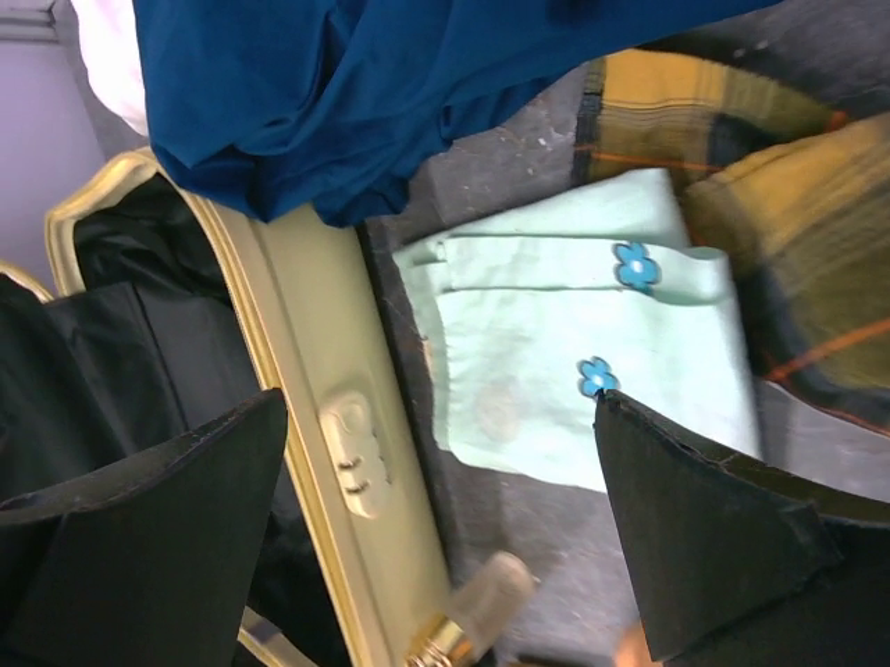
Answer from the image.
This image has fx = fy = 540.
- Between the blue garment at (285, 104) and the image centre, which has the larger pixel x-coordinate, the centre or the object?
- the centre
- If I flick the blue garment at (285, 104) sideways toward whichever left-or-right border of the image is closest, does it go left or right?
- left
